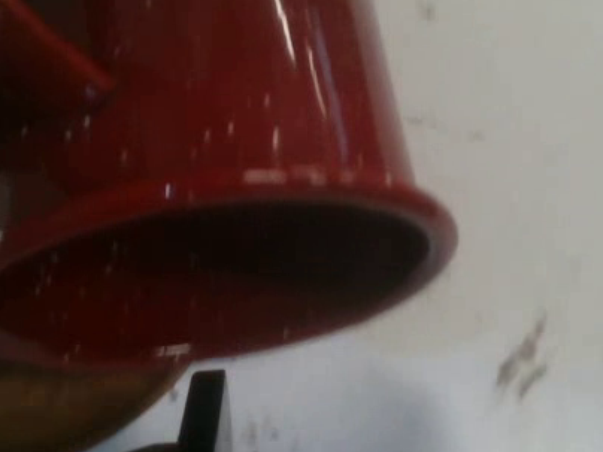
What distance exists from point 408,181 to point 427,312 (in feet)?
0.40

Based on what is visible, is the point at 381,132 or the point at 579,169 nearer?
the point at 381,132

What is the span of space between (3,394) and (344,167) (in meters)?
0.14

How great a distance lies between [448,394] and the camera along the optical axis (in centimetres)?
26.3

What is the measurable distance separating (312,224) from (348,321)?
2.6cm

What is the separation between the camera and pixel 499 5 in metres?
0.31

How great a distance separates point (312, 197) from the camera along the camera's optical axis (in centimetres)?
14.1

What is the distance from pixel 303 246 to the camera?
220 millimetres

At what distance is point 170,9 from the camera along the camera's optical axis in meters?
0.15

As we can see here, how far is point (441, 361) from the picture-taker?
0.873ft

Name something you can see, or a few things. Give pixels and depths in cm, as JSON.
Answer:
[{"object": "red mug", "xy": [229, 106], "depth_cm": 14.4}]

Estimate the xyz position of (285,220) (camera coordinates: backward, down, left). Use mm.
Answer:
(-225, -2, 4)

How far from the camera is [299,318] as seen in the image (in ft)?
0.71

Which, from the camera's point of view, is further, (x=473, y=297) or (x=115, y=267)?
(x=473, y=297)

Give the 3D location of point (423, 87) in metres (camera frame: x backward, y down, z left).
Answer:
(-0.294, -0.045, -0.039)

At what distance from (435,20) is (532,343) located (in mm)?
110

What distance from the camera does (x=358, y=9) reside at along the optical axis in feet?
0.57

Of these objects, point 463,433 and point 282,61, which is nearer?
point 282,61
